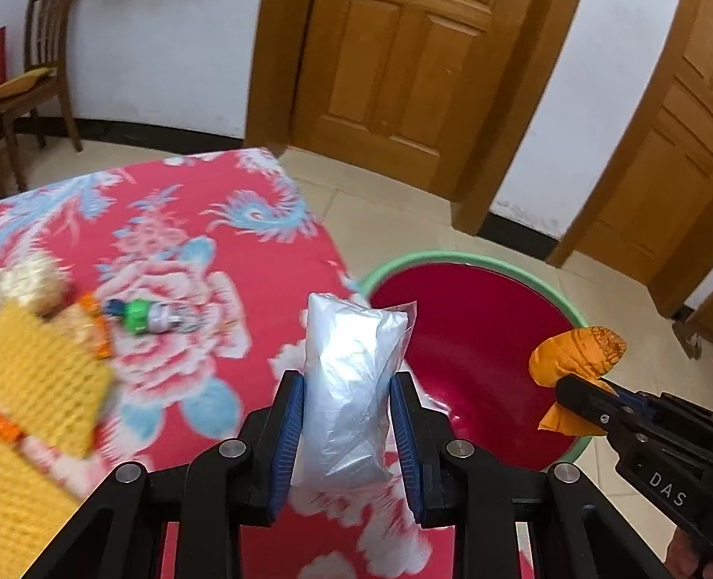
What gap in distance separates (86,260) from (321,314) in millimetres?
225

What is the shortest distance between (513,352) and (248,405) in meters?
0.330

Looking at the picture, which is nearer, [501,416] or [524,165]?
[501,416]

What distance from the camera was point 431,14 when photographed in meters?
0.996

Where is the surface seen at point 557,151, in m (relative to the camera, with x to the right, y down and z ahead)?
(0.725, -0.494, 1.053)

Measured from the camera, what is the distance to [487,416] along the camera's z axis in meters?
0.456

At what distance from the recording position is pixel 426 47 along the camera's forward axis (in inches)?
43.21

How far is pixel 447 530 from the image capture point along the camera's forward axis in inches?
6.14

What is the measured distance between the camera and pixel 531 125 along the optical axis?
3.330 feet

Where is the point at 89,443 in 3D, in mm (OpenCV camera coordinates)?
(-139, 80, 132)

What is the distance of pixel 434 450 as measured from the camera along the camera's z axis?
0.260 feet

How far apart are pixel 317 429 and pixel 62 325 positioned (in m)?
0.175

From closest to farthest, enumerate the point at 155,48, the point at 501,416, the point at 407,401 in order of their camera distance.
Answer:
the point at 407,401
the point at 501,416
the point at 155,48

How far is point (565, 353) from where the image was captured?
17.7 cm

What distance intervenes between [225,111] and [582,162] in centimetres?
137.2

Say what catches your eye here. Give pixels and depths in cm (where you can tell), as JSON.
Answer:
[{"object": "red floral cloth", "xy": [175, 242], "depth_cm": 25.3}, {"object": "basin", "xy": [404, 265], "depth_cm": 33.8}, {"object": "small green-capped bottle", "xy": [147, 317], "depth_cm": 18.4}, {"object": "crumpled clear plastic bag", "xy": [350, 374]}]

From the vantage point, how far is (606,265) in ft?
5.032

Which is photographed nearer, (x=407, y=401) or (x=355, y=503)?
(x=407, y=401)
